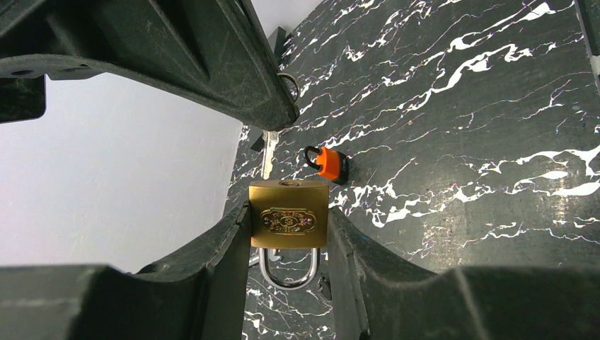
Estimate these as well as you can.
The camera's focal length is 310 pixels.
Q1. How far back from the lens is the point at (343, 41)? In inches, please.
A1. 22.1

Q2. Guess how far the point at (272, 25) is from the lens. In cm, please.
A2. 82.6

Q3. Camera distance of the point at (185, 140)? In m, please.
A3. 0.761

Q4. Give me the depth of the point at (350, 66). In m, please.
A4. 0.516

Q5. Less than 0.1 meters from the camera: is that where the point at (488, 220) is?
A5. no

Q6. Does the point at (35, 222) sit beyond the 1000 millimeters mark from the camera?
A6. no

